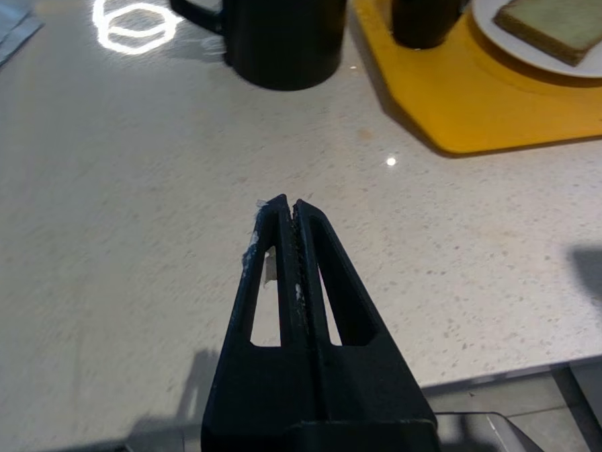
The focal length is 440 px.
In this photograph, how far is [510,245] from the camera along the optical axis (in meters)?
0.399

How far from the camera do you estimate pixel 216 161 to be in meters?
0.425

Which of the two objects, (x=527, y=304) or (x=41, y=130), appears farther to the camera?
(x=41, y=130)

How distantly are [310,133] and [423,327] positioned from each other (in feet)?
0.717

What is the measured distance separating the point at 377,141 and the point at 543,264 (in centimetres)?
18.3

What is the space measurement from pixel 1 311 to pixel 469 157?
44.3 centimetres

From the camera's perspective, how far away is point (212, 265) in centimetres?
36.5

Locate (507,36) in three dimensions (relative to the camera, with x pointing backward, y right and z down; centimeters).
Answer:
(-53.2, 23.5, -21.7)

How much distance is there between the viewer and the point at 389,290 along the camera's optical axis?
0.366 m

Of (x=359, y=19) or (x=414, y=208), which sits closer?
(x=414, y=208)

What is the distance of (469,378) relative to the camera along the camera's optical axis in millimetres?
335

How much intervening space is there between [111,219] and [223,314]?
0.448 feet

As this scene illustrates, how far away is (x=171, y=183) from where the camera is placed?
16.02 inches

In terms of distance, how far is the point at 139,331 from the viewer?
329 millimetres

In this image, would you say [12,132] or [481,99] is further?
[481,99]

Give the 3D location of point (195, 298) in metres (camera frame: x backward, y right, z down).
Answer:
(-0.348, -0.086, 0.059)

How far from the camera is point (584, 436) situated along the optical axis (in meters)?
1.096

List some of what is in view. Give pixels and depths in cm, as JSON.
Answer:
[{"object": "kettle", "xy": [283, 30], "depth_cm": 42.7}]
